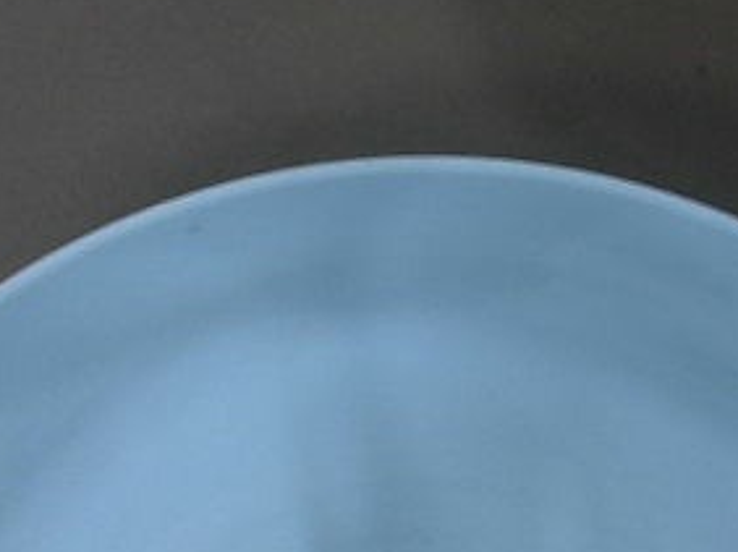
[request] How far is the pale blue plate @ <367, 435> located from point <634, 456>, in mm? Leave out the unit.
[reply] 39
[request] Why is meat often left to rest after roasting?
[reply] Resting helps the meat hold on to its juices when it is cut.
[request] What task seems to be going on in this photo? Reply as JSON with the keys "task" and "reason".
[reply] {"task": "unclear", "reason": "Only part of an empty round dish on a dark surface is in view, with no action to be seen."}
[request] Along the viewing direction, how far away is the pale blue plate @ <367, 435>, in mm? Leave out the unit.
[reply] 188
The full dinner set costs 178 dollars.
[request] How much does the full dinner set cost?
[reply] The full dinner set costs 178 dollars.
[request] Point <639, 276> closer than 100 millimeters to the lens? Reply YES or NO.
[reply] NO
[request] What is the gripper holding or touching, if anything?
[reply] Nothing visible; no gripper in view
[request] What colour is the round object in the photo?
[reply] It is light blue.
